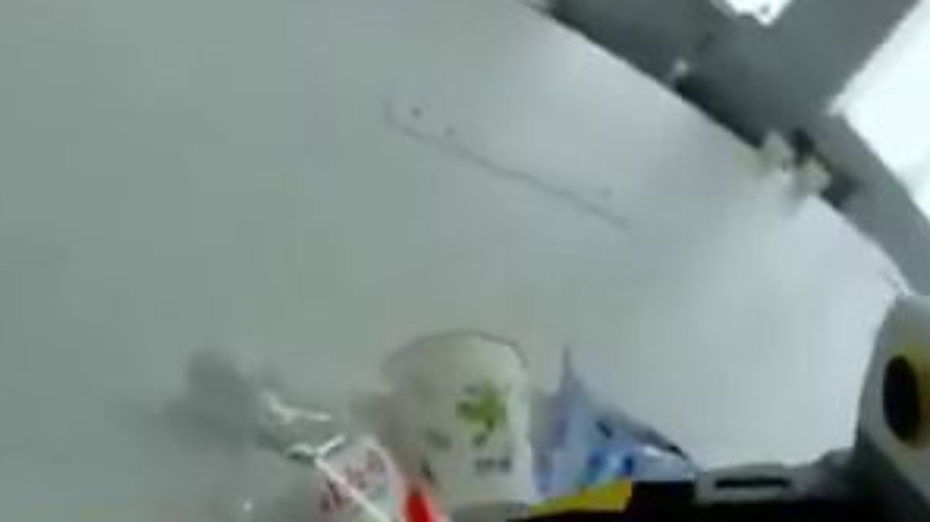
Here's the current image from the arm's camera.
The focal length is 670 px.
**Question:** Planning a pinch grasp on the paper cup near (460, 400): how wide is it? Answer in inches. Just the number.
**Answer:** 2.4

